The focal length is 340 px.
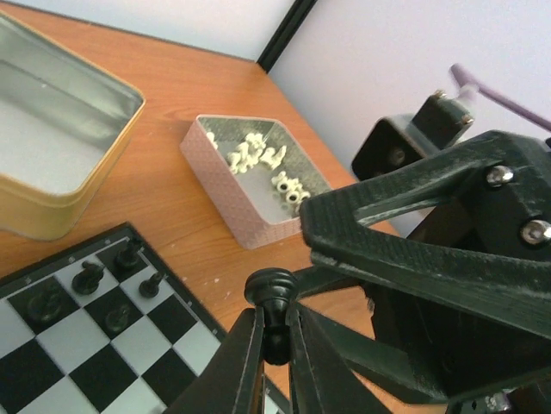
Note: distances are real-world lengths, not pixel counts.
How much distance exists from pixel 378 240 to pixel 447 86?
655 millimetres

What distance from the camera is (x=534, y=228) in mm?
92

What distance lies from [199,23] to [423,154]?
25.14 inches

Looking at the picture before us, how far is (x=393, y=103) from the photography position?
68.7cm

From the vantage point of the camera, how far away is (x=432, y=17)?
61.8 centimetres

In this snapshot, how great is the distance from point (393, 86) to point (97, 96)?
0.550 metres

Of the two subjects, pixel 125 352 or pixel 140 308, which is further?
pixel 140 308

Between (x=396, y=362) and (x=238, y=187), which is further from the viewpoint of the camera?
(x=238, y=187)

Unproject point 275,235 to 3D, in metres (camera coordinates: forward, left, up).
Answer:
(0.399, -0.004, -0.032)

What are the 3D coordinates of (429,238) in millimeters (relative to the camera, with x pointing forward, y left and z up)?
(145, -68, -13)

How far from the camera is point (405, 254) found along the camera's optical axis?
0.086 metres

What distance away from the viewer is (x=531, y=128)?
1.829 ft

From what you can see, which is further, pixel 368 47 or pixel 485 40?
pixel 368 47

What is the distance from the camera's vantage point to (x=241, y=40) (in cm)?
75.8

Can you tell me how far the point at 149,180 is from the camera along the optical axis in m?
0.370

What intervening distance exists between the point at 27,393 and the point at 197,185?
261 millimetres

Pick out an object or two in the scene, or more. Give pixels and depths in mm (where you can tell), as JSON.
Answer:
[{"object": "pink tin", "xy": [225, 188], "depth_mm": 385}, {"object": "gold tin", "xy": [52, 185]}]

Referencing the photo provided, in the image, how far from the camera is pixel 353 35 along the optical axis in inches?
28.09
